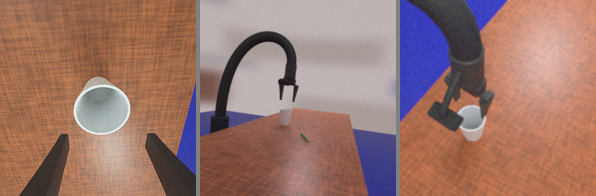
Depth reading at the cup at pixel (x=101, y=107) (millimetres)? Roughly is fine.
roughly 214mm
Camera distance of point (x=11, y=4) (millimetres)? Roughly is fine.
roughly 173mm
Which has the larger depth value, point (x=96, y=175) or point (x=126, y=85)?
point (x=96, y=175)
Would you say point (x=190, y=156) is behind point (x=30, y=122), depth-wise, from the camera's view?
yes
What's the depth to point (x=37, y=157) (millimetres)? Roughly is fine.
roughly 285mm
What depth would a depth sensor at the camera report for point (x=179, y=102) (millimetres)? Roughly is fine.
roughly 251mm
